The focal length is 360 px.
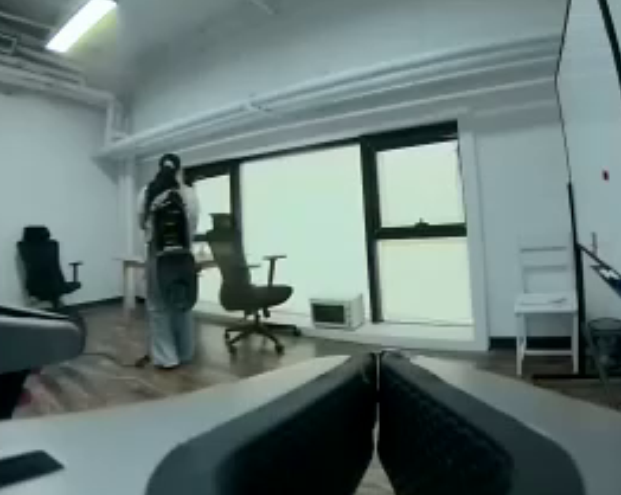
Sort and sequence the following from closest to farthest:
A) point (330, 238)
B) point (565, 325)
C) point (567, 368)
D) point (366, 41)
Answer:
1. point (567, 368)
2. point (565, 325)
3. point (366, 41)
4. point (330, 238)

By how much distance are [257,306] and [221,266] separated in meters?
0.45

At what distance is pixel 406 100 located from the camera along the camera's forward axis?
2620mm

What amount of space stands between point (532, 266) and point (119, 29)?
491.7 centimetres

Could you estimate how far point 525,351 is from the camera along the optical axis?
7.173ft

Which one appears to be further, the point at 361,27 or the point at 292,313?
the point at 292,313

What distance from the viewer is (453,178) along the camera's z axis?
107.65 inches

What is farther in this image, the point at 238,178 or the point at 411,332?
the point at 238,178

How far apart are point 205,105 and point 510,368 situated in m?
3.84

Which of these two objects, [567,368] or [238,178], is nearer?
[567,368]

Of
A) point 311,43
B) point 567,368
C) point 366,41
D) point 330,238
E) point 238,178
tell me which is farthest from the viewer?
point 238,178

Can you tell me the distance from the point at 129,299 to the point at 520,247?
4.04m

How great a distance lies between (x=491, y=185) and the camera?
7.581 feet

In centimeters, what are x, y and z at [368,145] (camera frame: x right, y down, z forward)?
(51.4, -91.8, 312.0)

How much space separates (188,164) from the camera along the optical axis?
4.38m

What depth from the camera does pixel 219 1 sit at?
126.97 inches

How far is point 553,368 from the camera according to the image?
193.4 centimetres

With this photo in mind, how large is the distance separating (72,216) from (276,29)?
3.55 m

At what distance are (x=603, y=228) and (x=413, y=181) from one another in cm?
208.7

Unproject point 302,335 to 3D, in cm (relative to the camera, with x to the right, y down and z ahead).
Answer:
(-8.5, 81.8, 341.1)

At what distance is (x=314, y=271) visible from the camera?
11.924ft

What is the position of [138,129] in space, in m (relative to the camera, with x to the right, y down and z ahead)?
(-2.416, -1.538, 4.660)

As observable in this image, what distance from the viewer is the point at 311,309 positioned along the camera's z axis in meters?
3.29
